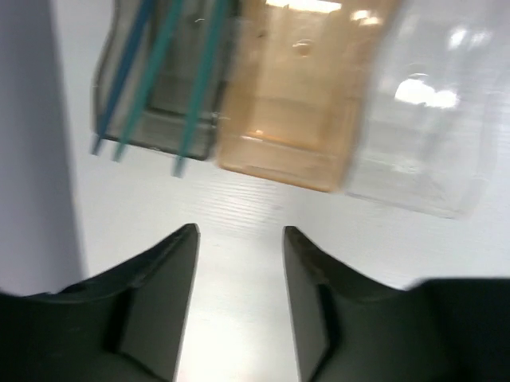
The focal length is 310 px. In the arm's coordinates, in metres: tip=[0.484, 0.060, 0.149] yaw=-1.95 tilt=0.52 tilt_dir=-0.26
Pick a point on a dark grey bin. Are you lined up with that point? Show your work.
Dark grey bin: at (170, 119)
Spot straight below the gripper: (256, 163)
Gap right in the image ≈ -0.070 m
Gap up in the image ≈ 0.037 m
Image right, in the arm's axes = (cos(yaw), sin(yaw)) = (cos(-1.95), sin(-1.95)) = (-0.370, -0.929)
Image up, in the arm's axes = (-sin(yaw), cos(yaw)) = (0.929, -0.370)
Move = gap right × image right + gap up × image up = -0.070 × (-0.370, -0.929) + 0.037 × (0.929, -0.370) = (0.060, 0.051) m
Target = tip + move = (0.484, 0.060) + (0.060, 0.051) = (0.544, 0.111) m
Distance to move = √(0.060² + 0.051²) = 0.079 m
Lined up (within 0.02 m)? 0.079 ≥ 0.02, so no
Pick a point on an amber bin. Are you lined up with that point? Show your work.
Amber bin: at (295, 95)
Spot straight below the gripper: (256, 163)
Gap right in the image ≈ 0.030 m
Gap up in the image ≈ 0.056 m
Image right, in the arm's axes = (cos(yaw), sin(yaw)) = (cos(-1.95), sin(-1.95)) = (-0.370, -0.929)
Image up, in the arm's axes = (-sin(yaw), cos(yaw)) = (0.929, -0.370)
Move = gap right × image right + gap up × image up = 0.030 × (-0.370, -0.929) + 0.056 × (0.929, -0.370) = (0.041, -0.049) m
Target = tip + move = (0.484, 0.060) + (0.041, -0.049) = (0.525, 0.011) m
Distance to move = √(0.041² + (-0.049)²) = 0.064 m
Lined up (within 0.02 m)? 0.064 ≥ 0.02, so no
